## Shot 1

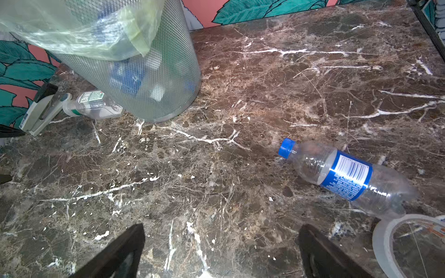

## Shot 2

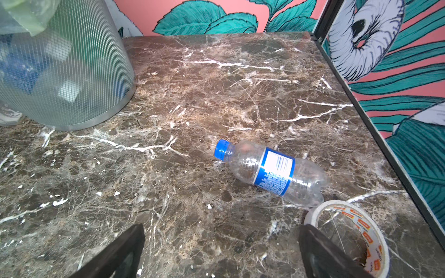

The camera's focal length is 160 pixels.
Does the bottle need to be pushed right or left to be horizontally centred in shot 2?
left
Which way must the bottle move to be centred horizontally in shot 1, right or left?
right
